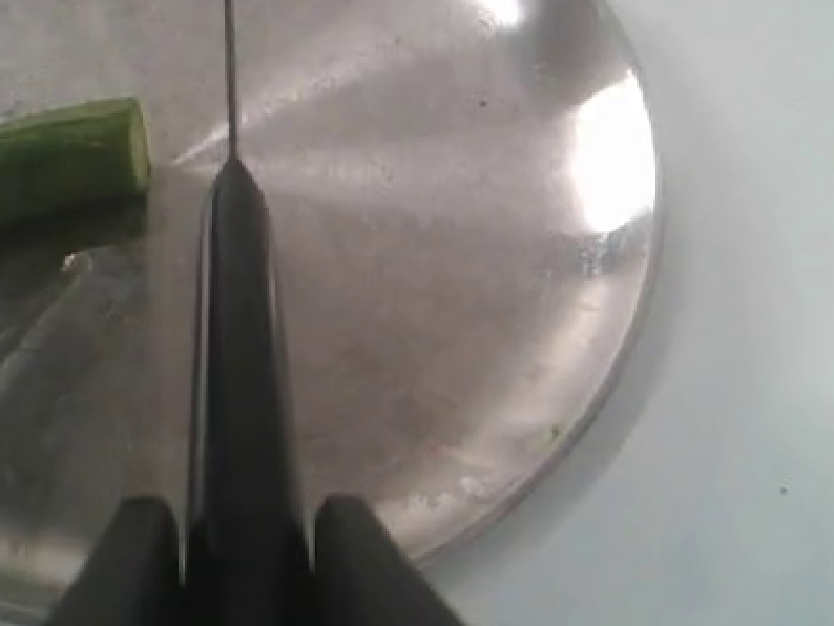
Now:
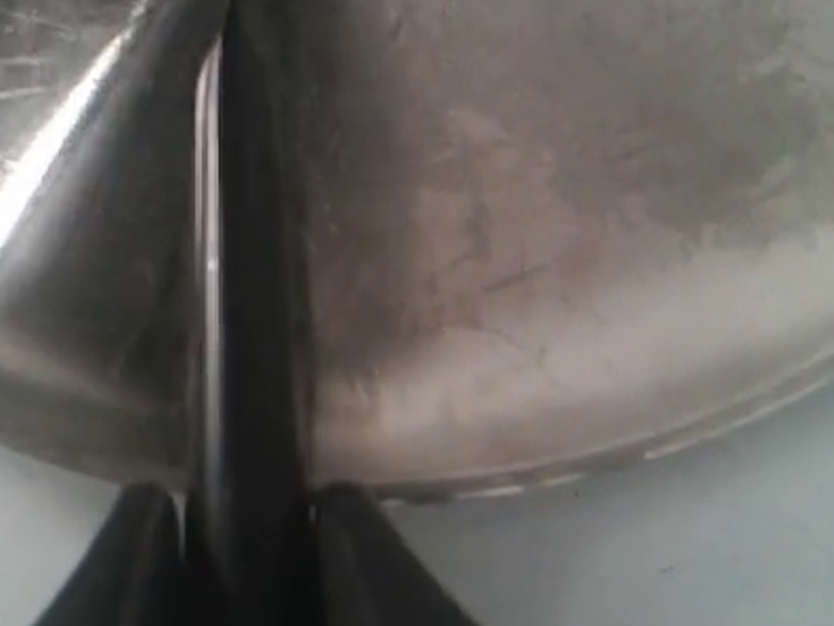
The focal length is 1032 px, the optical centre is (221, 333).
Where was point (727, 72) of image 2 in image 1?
[374, 396]
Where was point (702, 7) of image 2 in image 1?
[366, 355]
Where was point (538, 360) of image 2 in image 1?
hidden
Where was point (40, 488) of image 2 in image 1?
out of view
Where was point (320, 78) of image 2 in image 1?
[137, 367]
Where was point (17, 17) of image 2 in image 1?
out of view
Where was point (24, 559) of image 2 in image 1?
out of view
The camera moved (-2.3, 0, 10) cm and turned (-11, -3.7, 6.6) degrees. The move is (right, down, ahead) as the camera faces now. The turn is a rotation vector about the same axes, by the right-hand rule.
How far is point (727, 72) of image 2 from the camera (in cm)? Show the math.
In image 1: (374, 396)
Lens distortion: small
Corrected for the turn = (374, 396) rotated by (11, 3.7, -6.6) degrees = (439, 175)
Parallax in x = 439 - 727 = -288 px
Pixels from centre = 439 - 221 = 218 px
Depth = (focal length * move right - pixels from centre * move ahead) / parallax = (1032 * (-2.3) - 218 * 10) / (-288) = (-2373.6 - 2180) / (-288) = -4553.6 / (-288) = 15.8 cm
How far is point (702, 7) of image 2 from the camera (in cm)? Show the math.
In image 1: (366, 355)
Lens distortion: small
Corrected for the turn = (366, 355) rotated by (11, 3.7, -6.6) degrees = (428, 133)
Parallax in x = 428 - 702 = -274 px
Pixels from centre = 428 - 221 = 207 px
Depth = (focal length * move right - pixels from centre * move ahead) / parallax = (1032 * (-2.3) - 207 * 10) / (-274) = (-2373.6 - 2070) / (-274) = -4443.6 / (-274) = 16.2 cm
